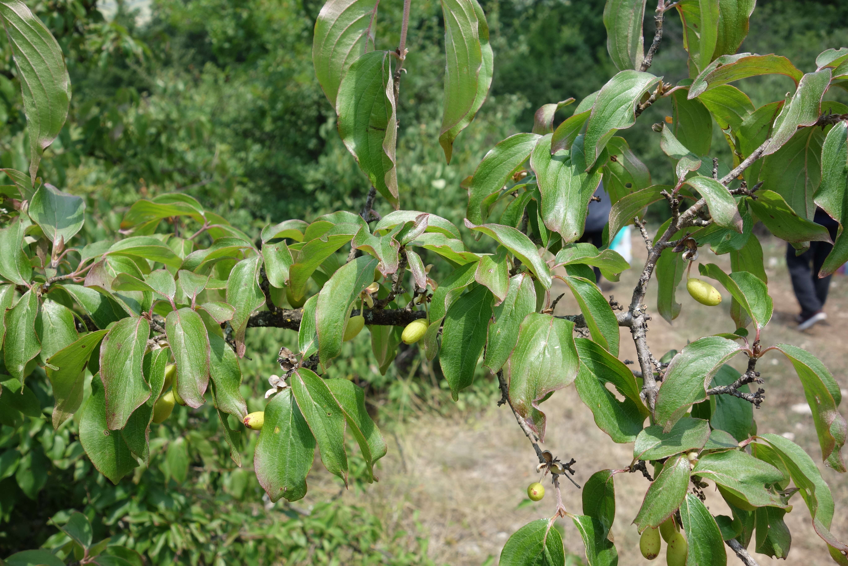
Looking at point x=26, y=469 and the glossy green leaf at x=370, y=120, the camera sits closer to the glossy green leaf at x=370, y=120.
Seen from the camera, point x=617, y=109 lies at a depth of 37.9 cm.
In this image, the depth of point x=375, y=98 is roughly 38.6 cm.
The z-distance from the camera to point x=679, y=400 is 36.3 cm.
